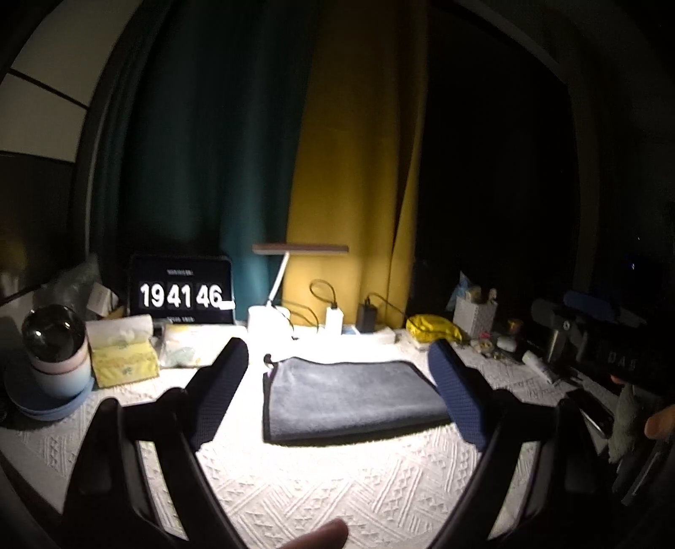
Operator: Is a white textured tablecloth in the frame? True or false?
Robot: true
Operator: Which is nearest the camera out of point x=484, y=283 and point x=131, y=363?
Robot: point x=131, y=363
Operator: Point to the white desk lamp, then give the depth in meters.
Robot: x=270, y=313, 0.55 m
Operator: Where in the image do you see the tablet clock, and how far from the camera (in meters)?
Robot: x=182, y=294, 0.49 m
